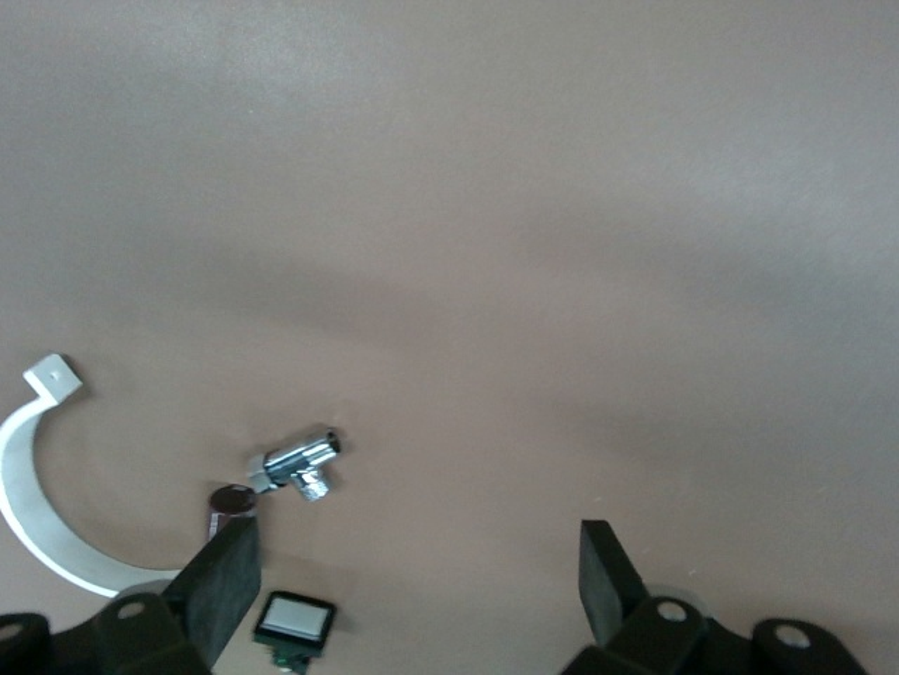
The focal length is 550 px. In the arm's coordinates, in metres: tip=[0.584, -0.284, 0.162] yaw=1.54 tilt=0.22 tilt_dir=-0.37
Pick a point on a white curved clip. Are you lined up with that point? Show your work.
White curved clip: pixel (25, 506)
Going straight down, the gripper lands at: (457, 365)
Error right in the picture ≈ -0.301 m
Error up in the picture ≈ -0.105 m
Picture right, in the arm's axes = (cos(yaw), sin(yaw)) = (cos(1.54), sin(1.54)) = (0.031, 1.000)
Picture up, in the arm's axes = (-sin(yaw), cos(yaw)) = (-1.000, 0.031)
Move = error right · picture right + error up · picture up = -0.301 · (0.031, 1.000) + (-0.105) · (-1.000, 0.031) = (0.096, -0.304) m
Target = tip + move = (0.584, -0.284) + (0.096, -0.304) = (0.680, -0.588) m
Distance to move = √(0.096² + (-0.304)²) = 0.319 m
Lined up (within 0.02 m)? 0.319 ≥ 0.02, so no
